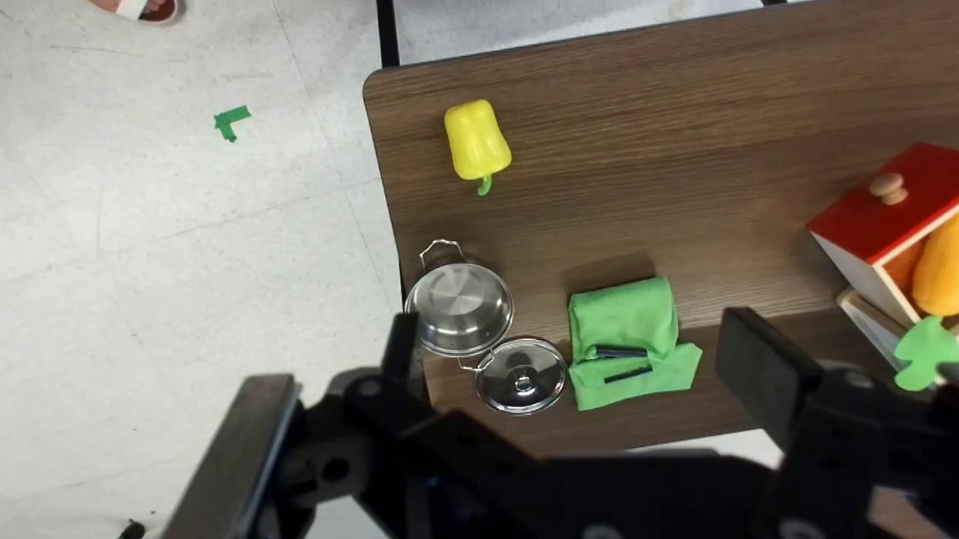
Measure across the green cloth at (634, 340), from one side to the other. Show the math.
Real span ~ 10.9 cm
Opposite edges: (573, 353), (679, 331)
Span in the image = sqrt((679 - 573)**2 + (353 - 331)**2) = 108 px
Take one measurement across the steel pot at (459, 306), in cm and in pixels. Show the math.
Real span ~ 10.1 cm
Opposite edges: (420, 278), (499, 341)
Span in the image = sqrt((499 - 420)**2 + (341 - 278)**2) = 101 px
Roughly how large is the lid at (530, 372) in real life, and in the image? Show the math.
Real span ~ 10.0 cm
Opposite edges: (477, 392), (564, 360)
Span in the image = sqrt((564 - 477)**2 + (392 - 360)**2) = 93 px
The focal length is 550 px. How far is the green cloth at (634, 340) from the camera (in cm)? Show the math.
Distance = focal length * real span / span in the image = 550 * 10.9 / 108 = 55.5 cm
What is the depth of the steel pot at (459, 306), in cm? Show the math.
Distance = focal length * real span / span in the image = 550 * 10.1 / 101 = 55.0 cm
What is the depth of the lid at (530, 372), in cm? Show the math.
Distance = focal length * real span / span in the image = 550 * 10.0 / 93 = 59.1 cm
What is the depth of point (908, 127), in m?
0.49
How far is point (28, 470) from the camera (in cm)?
160.6
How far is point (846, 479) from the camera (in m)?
0.08
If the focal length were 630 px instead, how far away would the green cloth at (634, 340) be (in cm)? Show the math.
Distance = focal length * real span / span in the image = 630 * 10.9 / 108 = 63.6 cm
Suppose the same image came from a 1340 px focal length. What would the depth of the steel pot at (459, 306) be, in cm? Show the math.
Distance = focal length * real span / span in the image = 1340 * 10.1 / 101 = 134.0 cm
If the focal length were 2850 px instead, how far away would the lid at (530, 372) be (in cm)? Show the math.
Distance = focal length * real span / span in the image = 2850 * 10.0 / 93 = 306.5 cm
